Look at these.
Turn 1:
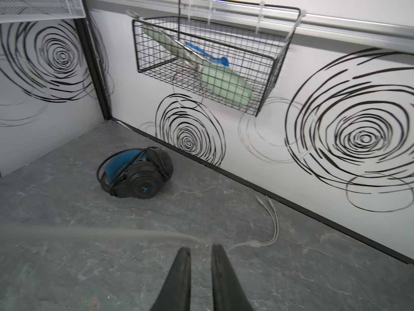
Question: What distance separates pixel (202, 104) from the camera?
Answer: about 56.6 cm

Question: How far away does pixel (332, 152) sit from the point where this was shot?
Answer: about 44.9 cm

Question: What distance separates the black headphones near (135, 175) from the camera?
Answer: about 44.1 cm

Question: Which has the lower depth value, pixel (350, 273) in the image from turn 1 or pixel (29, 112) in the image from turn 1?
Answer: pixel (350, 273) in the image from turn 1

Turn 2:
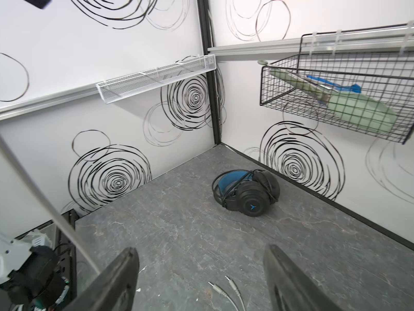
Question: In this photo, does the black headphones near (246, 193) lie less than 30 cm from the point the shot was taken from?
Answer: no

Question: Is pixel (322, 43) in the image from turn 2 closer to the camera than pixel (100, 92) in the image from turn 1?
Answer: yes

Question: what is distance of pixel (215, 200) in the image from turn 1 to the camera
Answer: about 52.3 cm

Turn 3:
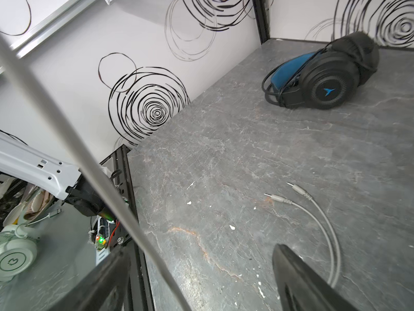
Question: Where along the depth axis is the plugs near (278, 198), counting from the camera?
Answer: about 32.2 cm

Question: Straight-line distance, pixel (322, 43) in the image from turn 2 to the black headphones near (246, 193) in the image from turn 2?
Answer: about 39.5 cm

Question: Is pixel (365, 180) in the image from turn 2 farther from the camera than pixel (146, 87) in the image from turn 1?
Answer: no

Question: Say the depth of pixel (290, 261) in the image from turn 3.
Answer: about 7.9 cm

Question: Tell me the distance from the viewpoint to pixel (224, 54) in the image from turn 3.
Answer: about 71.8 cm

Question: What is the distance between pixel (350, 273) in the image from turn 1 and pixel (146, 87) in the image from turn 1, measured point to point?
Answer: about 78.8 cm

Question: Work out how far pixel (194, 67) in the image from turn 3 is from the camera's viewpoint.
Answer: about 68.8 cm

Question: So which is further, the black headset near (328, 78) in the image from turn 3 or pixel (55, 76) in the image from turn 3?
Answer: pixel (55, 76) in the image from turn 3

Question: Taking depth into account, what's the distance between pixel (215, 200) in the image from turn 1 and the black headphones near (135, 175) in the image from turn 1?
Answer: about 23.8 cm

